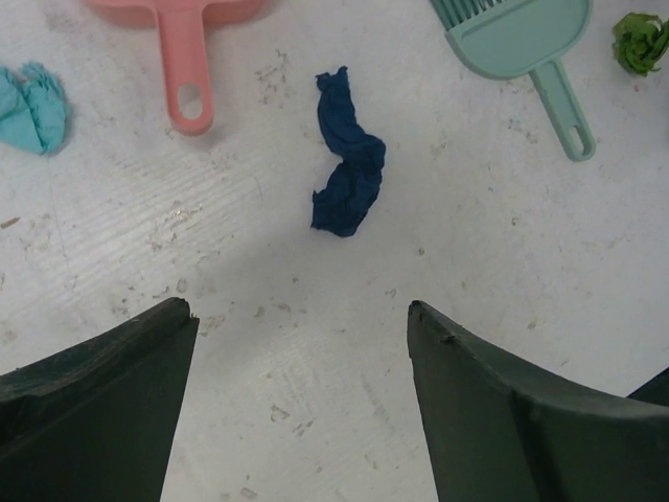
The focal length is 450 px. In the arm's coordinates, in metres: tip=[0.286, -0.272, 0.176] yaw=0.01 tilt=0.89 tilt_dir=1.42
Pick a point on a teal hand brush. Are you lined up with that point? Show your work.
Teal hand brush: at (510, 37)
Going straight down, the gripper lands at: (262, 278)
Error right in the image ≈ 0.182 m
Error up in the image ≈ 0.178 m
Image right, in the arm's axes = (cos(yaw), sin(yaw)) = (cos(0.01), sin(0.01)) = (1.000, 0.010)
Image up, in the arm's axes = (-sin(yaw), cos(yaw)) = (-0.010, 1.000)
Move = error right * image right + error up * image up = 0.182 * (1.000, 0.010) + 0.178 * (-0.010, 1.000) = (0.180, 0.180) m
Target = tip + move = (0.286, -0.272) + (0.180, 0.180) = (0.466, -0.092) m
Length of the move = sqrt(0.180^2 + 0.180^2) = 0.255 m
Lined up (within 0.02 m)? 0.255 >= 0.02, so no
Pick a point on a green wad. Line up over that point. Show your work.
Green wad: at (643, 33)
Going straight down, the gripper lands at: (262, 278)
Error right in the image ≈ 0.276 m
Error up in the image ≈ 0.180 m
Image right, in the arm's axes = (cos(yaw), sin(yaw)) = (cos(0.01), sin(0.01)) = (1.000, 0.010)
Image up, in the arm's axes = (-sin(yaw), cos(yaw)) = (-0.010, 1.000)
Move = error right * image right + error up * image up = 0.276 * (1.000, 0.010) + 0.180 * (-0.010, 1.000) = (0.274, 0.183) m
Target = tip + move = (0.286, -0.272) + (0.274, 0.183) = (0.560, -0.089) m
Length of the move = sqrt(0.274^2 + 0.183^2) = 0.329 m
Lined up before moving (within 0.02 m)? 0.329 >= 0.02, so no
